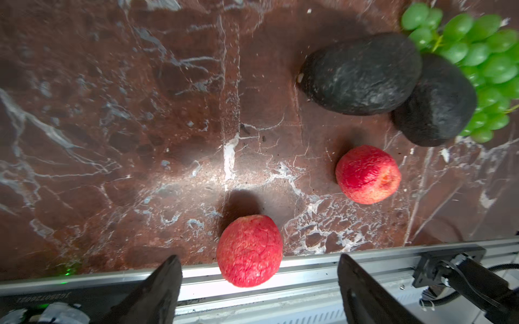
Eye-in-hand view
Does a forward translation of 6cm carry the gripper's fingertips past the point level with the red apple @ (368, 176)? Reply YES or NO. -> NO
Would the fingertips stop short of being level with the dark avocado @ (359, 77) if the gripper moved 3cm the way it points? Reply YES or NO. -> YES
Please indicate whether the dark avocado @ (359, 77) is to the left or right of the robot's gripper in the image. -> right
